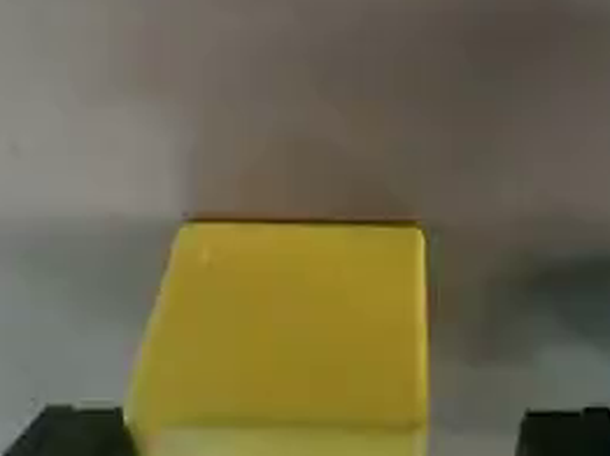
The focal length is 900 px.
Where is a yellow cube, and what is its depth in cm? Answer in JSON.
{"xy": [278, 405], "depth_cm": 13.9}
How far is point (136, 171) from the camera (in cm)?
17.3
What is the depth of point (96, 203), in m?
0.18
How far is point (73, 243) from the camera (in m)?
0.18
